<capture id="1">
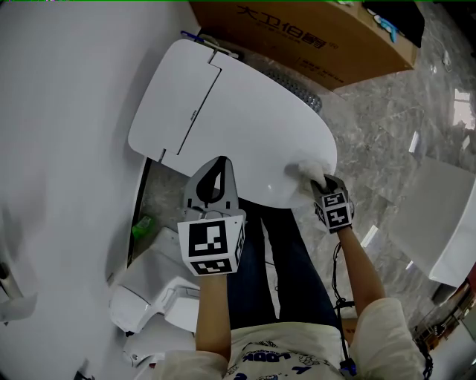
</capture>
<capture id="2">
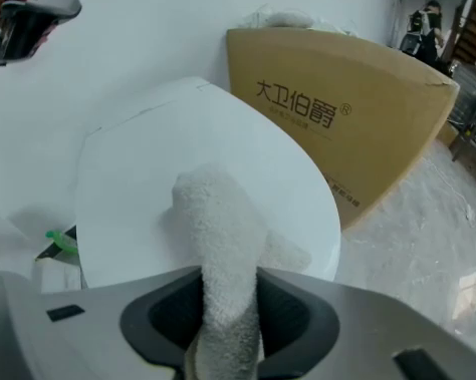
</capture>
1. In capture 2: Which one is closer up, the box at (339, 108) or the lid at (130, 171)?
the lid
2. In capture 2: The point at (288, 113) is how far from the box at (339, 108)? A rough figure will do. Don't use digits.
one hundred ninety-four millimetres
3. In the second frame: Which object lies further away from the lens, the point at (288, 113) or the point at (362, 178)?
the point at (288, 113)
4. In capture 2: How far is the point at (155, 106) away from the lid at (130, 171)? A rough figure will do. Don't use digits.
two hundred thirty-six millimetres
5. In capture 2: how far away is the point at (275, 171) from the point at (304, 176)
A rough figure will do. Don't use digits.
thirty-nine millimetres
